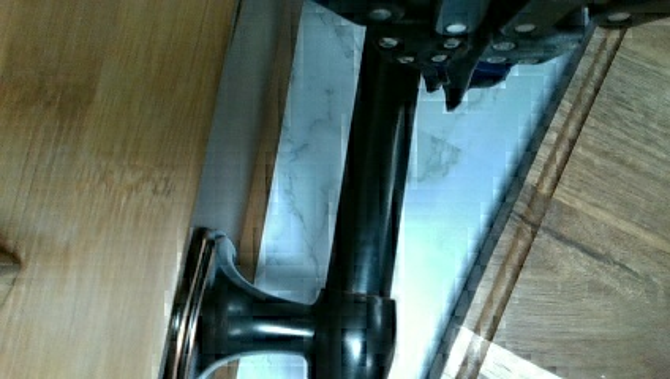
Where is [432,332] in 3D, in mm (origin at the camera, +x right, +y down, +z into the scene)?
(41, 68, 224)

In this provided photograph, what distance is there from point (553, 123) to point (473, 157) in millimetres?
43

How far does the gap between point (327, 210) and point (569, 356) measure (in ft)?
0.412

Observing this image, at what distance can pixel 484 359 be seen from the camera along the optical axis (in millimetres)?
217

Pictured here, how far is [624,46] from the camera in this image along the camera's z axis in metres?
0.247

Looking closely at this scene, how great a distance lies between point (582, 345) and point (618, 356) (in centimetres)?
1.7

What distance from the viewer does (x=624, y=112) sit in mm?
241

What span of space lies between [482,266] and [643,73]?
0.128 meters

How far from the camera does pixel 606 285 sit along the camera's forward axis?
0.225m

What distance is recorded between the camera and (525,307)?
0.723 feet

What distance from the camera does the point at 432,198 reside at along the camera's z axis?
238 millimetres

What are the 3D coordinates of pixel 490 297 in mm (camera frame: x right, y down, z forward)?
(67, 51, 221)

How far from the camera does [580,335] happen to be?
0.219 meters

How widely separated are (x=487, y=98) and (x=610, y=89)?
0.060 m

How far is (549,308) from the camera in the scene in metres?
0.221

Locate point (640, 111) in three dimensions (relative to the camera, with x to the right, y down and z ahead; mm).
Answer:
(147, -36, 241)

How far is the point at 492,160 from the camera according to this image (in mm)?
240

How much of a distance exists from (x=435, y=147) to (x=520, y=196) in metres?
0.047
